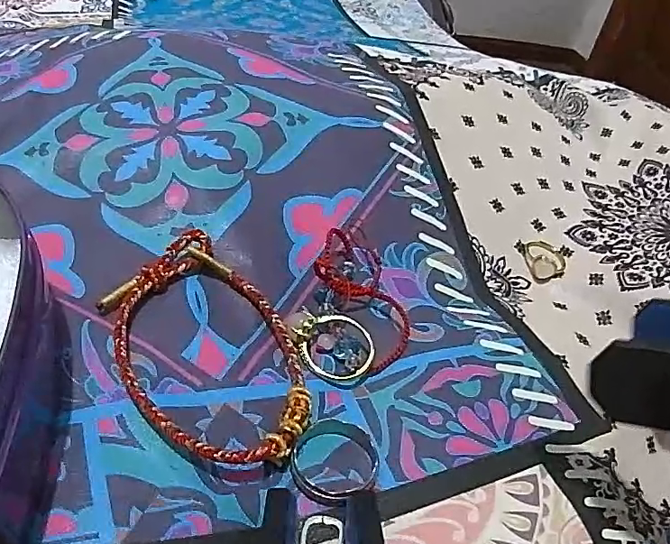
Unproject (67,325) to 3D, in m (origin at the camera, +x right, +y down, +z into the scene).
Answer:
(-0.070, 0.012, 0.133)

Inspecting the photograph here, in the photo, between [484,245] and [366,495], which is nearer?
[366,495]

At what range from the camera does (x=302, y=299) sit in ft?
0.536

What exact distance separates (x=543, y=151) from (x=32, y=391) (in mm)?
241

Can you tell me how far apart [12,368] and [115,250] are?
0.229ft

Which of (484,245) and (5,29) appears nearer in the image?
(484,245)

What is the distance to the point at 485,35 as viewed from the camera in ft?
6.024

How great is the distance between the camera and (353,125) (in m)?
0.210

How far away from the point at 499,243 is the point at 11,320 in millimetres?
175

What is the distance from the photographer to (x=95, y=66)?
204 mm

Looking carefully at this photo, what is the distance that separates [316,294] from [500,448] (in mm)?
70

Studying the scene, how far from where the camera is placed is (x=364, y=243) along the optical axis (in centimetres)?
18.6

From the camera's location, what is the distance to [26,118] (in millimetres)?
178

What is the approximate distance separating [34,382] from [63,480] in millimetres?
23

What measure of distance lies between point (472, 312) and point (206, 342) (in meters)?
0.090

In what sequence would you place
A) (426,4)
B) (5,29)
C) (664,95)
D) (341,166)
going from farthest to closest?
(664,95) → (426,4) → (5,29) → (341,166)

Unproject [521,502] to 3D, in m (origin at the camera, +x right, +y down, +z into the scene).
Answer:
(0.048, 0.057, 0.126)

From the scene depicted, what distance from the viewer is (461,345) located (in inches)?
6.53

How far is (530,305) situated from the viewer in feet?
0.640

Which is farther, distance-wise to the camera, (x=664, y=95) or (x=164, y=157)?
(x=664, y=95)

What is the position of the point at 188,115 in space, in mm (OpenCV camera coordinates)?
(-52, -59, 192)

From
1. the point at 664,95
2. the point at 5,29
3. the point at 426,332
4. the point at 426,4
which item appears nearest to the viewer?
the point at 426,332

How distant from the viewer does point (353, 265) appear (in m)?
0.179
